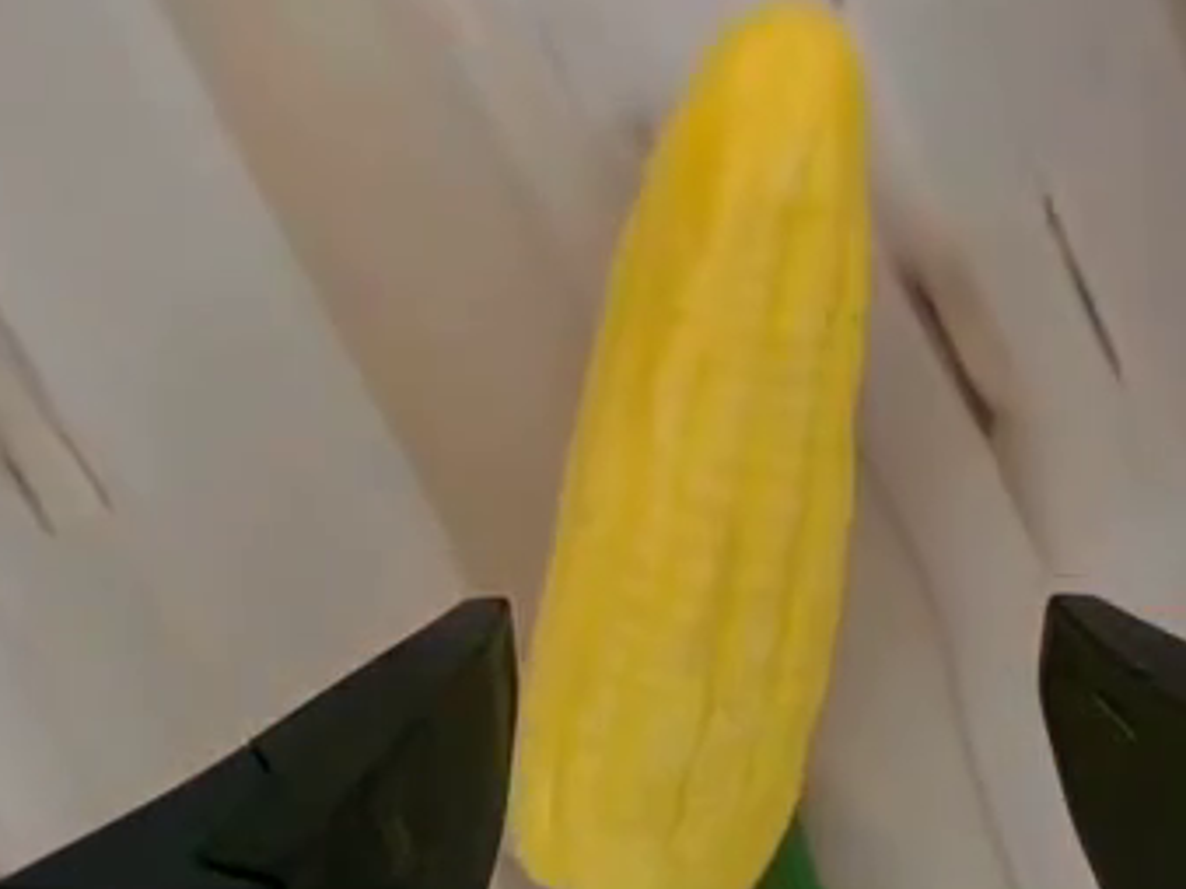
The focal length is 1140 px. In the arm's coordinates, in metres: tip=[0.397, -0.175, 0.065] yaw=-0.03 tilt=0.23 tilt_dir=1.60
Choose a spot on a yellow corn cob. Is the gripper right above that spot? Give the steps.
Yellow corn cob: at (680, 649)
Going straight down, the gripper lands at: (770, 593)
Error right in the image ~ -0.010 m
Error up in the image ~ -0.006 m
Image right, in the arm's axes = (cos(yaw), sin(yaw)) = (cos(-0.03), sin(-0.03)) = (1.000, -0.030)
Image up, in the arm's axes = (-sin(yaw), cos(yaw)) = (0.030, 1.000)
Move = error right * image right + error up * image up = -0.010 * (1.000, -0.030) + (-0.006) * (0.030, 1.000) = (-0.010, -0.006) m
Goal = tip + move = (0.397, -0.175) + (-0.010, -0.006) = (0.387, -0.181) m
Length of the move = sqrt((-0.010)**2 + (-0.006)**2) = 0.012 m
Lined up (within 0.02 m)? 0.012 < 0.02, so yes
